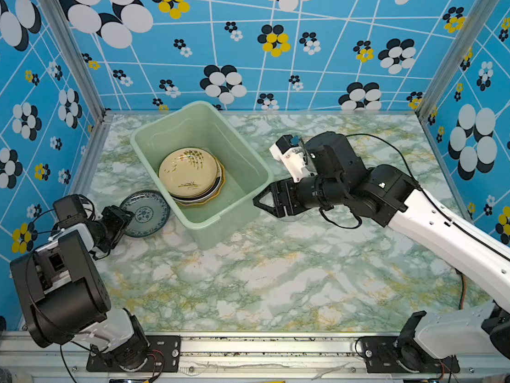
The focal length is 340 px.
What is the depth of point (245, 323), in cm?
79.4
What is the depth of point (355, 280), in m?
0.856
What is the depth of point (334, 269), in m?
0.877
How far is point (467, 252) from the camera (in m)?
0.435
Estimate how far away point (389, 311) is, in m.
0.812
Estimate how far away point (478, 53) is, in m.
0.983
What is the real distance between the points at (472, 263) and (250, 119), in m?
0.859
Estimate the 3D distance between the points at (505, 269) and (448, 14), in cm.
81.2
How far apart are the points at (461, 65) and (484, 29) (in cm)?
12.7
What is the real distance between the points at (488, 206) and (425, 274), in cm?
28.3
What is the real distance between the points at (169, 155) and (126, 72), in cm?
34.0
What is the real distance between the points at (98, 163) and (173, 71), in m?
0.388
